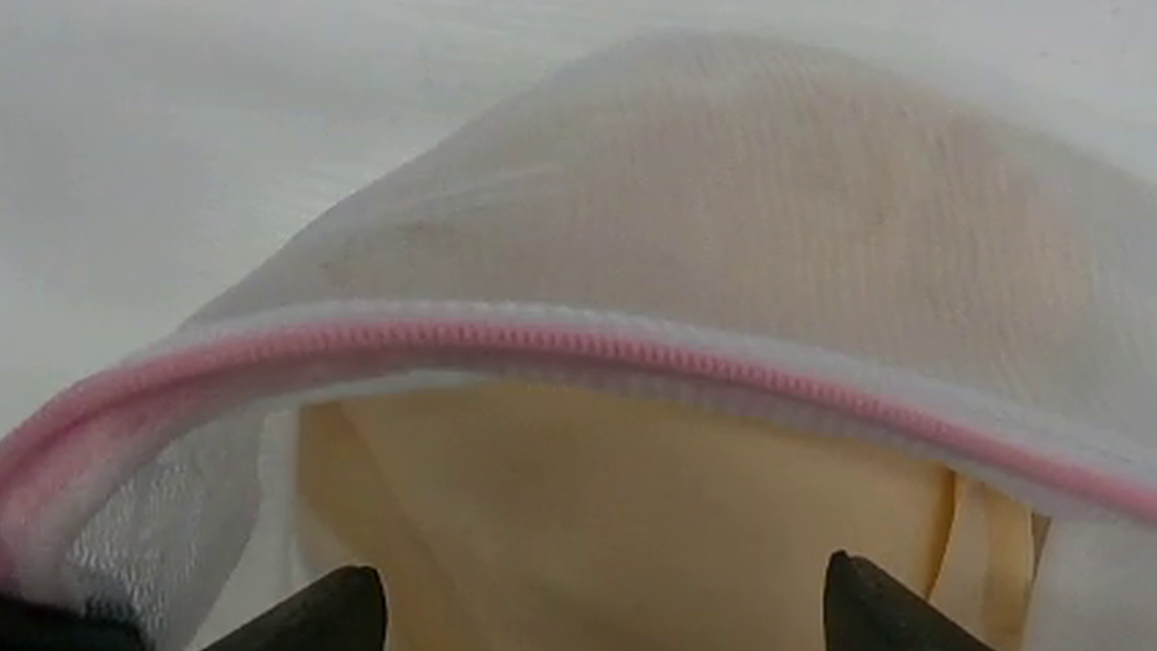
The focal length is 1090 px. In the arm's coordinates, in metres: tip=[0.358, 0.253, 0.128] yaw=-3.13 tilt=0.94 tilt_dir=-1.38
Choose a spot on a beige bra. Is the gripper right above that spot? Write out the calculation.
Beige bra: pixel (600, 562)
Spot straight below the gripper: (711, 550)
Gap right in the image: about -0.023 m
Gap up in the image: about -0.002 m
Image right, in the arm's axes = (cos(yaw), sin(yaw)) = (cos(-3.13), sin(-3.13)) = (-1.000, -0.012)
Image up, in the arm's axes = (-sin(yaw), cos(yaw)) = (0.012, -1.000)
Move = gap right * image right + gap up * image up = -0.023 * (-1.000, -0.012) + (-0.002) * (0.012, -1.000) = (0.023, 0.002) m
Target = tip + move = (0.358, 0.253) + (0.023, 0.002) = (0.381, 0.255) m
Length of the move = sqrt(0.023^2 + 0.002^2) = 0.023 m
Lined up (within 0.02 m)? 0.023 >= 0.02, so no
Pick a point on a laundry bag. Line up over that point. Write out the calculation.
Laundry bag: pixel (1155, 466)
Spot straight below the gripper: (711, 550)
Gap right in the image: about 0.090 m
Gap up in the image: about 0.017 m
Image right, in the arm's axes = (cos(yaw), sin(yaw)) = (cos(-3.13), sin(-3.13)) = (-1.000, -0.012)
Image up, in the arm's axes = (-sin(yaw), cos(yaw)) = (0.012, -1.000)
Move = gap right * image right + gap up * image up = 0.090 * (-1.000, -0.012) + 0.017 * (0.012, -1.000) = (-0.090, -0.018) m
Target = tip + move = (0.358, 0.253) + (-0.090, -0.018) = (0.268, 0.235) m
Length of the move = sqrt((-0.090)^2 + (-0.018)^2) = 0.092 m
Already lined up (within 0.02 m)? 0.092 >= 0.02, so no
